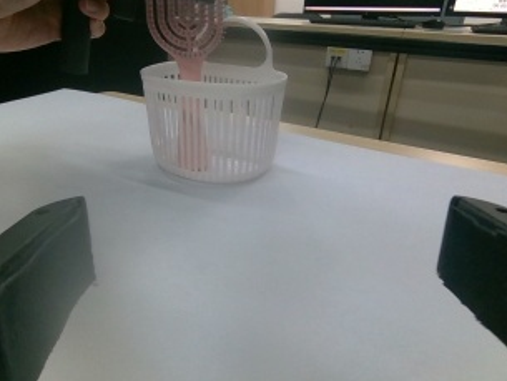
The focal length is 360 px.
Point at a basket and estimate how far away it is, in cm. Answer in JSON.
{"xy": [218, 122], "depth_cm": 30.6}
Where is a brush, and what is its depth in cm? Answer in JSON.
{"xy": [187, 35], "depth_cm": 33.7}
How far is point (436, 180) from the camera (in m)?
0.355
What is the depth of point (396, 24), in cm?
145.9
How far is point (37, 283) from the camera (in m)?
0.067
